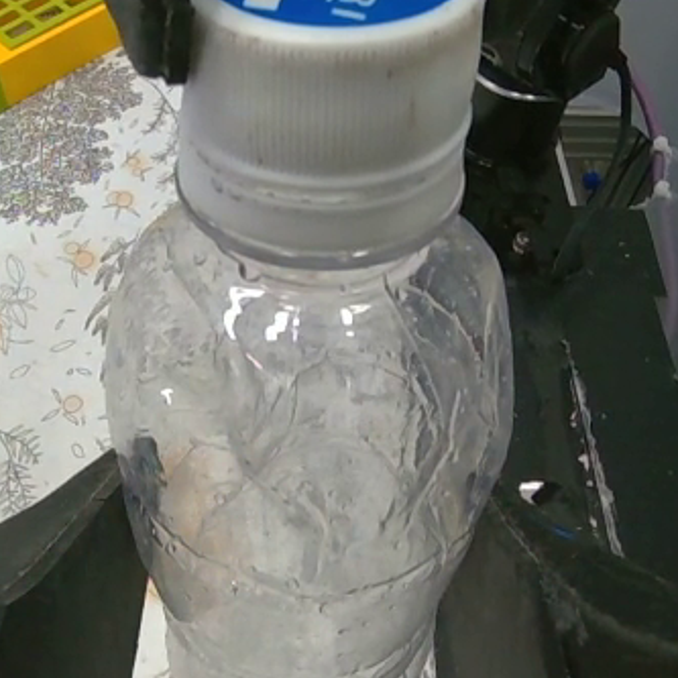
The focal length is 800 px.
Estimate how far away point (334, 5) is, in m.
0.069
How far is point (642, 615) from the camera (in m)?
0.073
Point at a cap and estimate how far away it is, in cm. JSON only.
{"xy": [334, 19], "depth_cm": 6.7}
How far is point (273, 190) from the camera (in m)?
0.076
